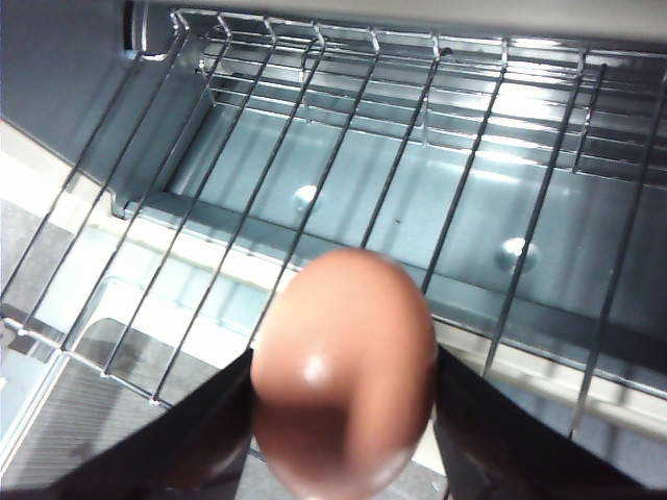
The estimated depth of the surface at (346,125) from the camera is 20.8 cm.
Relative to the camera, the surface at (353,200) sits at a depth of 22.0 cm.
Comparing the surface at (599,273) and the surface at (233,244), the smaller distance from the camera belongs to the surface at (599,273).
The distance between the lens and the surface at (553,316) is 17.0 cm.
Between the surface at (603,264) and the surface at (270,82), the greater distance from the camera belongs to the surface at (270,82).
